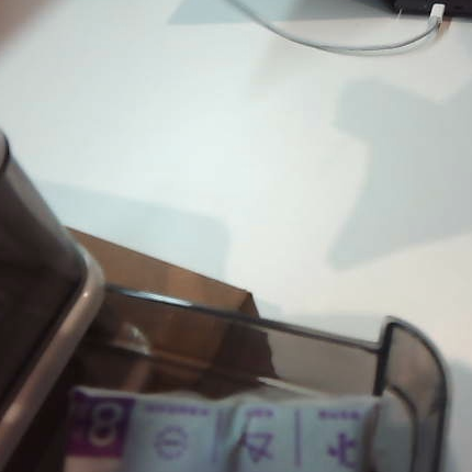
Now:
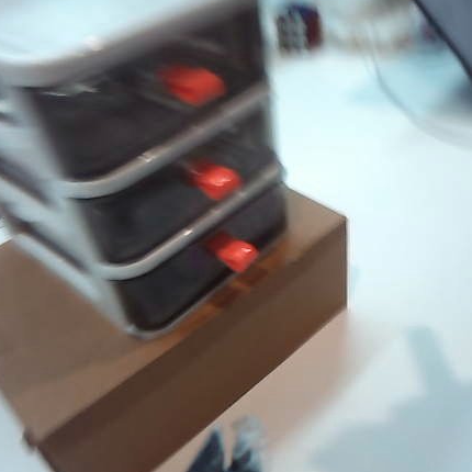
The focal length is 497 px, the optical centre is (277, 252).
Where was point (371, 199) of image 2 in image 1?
[254, 176]
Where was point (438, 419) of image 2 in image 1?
out of view
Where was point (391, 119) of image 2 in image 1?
[243, 37]
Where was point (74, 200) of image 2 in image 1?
out of view
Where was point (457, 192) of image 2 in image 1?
[364, 135]
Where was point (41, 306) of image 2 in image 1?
out of view
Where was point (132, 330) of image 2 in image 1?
out of view
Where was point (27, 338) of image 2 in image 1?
out of view
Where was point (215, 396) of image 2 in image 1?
out of view
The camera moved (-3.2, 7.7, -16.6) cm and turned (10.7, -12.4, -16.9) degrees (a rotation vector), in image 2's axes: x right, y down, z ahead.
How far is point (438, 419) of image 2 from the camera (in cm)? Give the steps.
In image 1: out of view, so can't triangulate
Depth ≈ 33.2 cm
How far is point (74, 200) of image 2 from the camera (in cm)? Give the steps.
In image 1: out of view, so can't triangulate
Depth ≈ 21.7 cm
